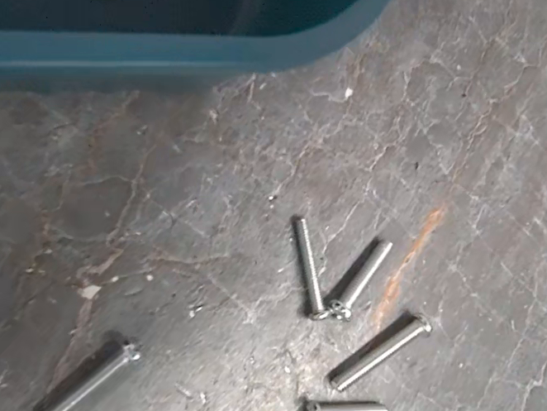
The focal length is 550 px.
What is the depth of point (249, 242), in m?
0.179
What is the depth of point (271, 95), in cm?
18.3
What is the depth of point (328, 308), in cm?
18.8
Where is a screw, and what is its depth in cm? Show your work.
Position in the image: (416, 328)
Opposite edges: (331, 382), (426, 318)
Apparent size = √((426 − 331)² + (382 − 318)²) = 115 px
Actual size ≈ 4.2 cm
Depth = focal length × actual size / apparent size = 550 × 4.2 / 115 = 20.1 cm
